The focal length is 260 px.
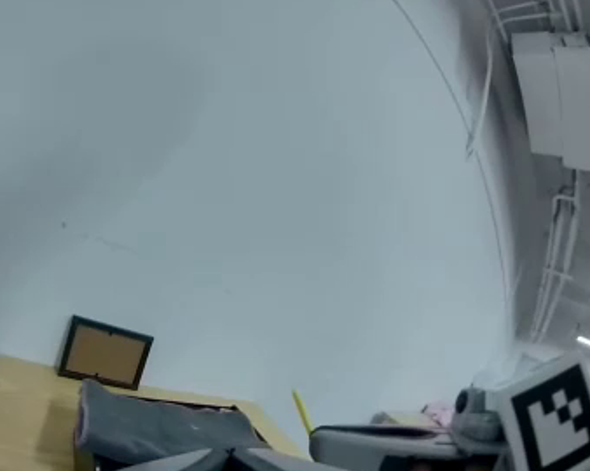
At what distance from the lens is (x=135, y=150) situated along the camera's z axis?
399 mm

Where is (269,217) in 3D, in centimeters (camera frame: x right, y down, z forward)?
(-5.3, -4.0, 58.0)

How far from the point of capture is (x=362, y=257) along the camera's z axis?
2.639ft

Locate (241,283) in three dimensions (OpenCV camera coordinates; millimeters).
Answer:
(-110, 98, 540)

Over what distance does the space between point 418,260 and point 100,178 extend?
3.498 feet

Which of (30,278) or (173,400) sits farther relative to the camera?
(173,400)

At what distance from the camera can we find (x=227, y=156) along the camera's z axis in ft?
1.68

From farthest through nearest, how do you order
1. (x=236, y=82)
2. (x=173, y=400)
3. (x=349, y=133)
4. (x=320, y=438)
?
(x=349, y=133), (x=236, y=82), (x=173, y=400), (x=320, y=438)

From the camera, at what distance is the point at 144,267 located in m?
0.41

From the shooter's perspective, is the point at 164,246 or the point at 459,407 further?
the point at 164,246

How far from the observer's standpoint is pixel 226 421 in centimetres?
29.6

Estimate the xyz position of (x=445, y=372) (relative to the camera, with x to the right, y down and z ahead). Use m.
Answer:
(1.104, 0.865, 1.630)

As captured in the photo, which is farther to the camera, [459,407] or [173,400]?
[173,400]

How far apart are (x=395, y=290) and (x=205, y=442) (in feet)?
2.86

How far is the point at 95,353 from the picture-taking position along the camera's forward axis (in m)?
0.33

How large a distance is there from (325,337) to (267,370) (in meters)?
0.21

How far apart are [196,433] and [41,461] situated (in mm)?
191

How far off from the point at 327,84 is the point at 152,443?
80.0 centimetres

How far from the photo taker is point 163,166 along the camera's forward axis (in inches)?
16.96

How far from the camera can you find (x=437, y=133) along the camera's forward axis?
1093 millimetres

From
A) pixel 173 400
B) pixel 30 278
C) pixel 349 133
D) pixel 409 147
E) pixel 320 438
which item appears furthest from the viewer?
pixel 409 147

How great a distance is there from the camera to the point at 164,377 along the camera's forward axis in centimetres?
42.5

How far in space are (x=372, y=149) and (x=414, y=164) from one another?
0.859ft
